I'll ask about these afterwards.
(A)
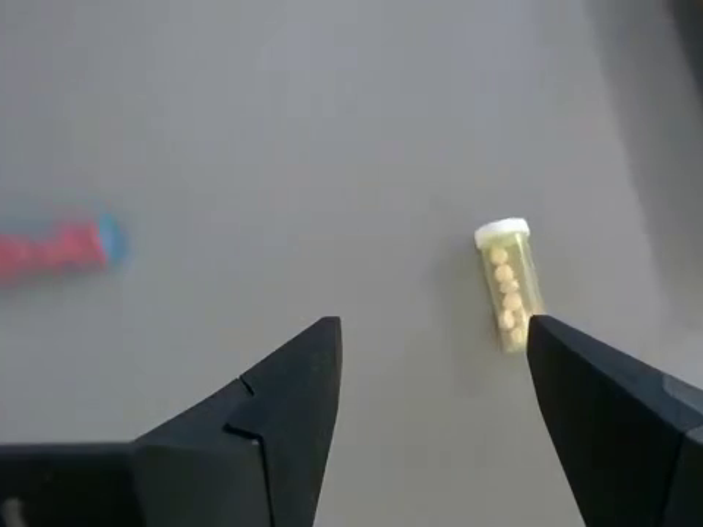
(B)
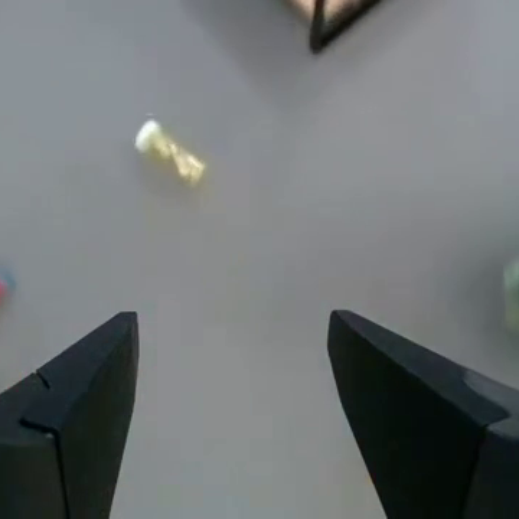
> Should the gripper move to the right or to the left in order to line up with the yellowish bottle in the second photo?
Left
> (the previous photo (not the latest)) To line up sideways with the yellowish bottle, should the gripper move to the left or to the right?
Right
